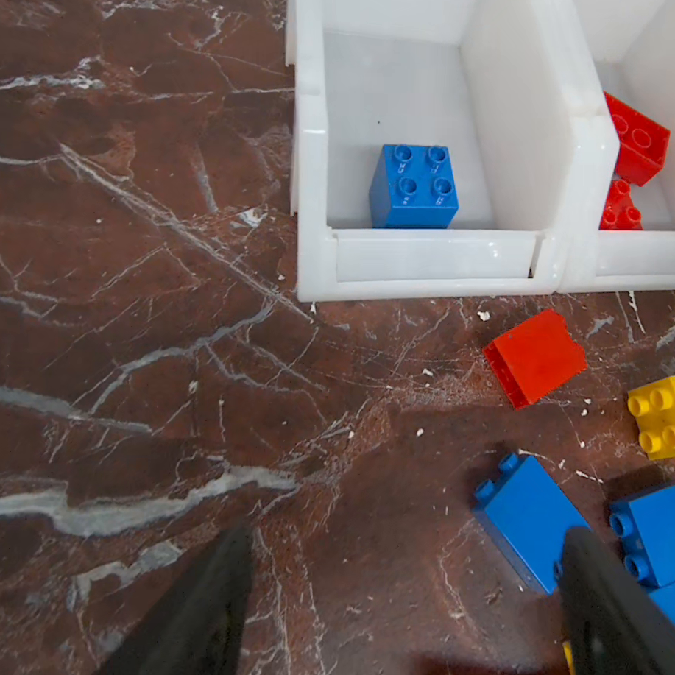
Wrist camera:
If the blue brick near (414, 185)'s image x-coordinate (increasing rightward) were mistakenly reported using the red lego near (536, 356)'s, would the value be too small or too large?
too large
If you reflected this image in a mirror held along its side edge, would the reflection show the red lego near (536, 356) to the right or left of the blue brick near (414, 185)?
left
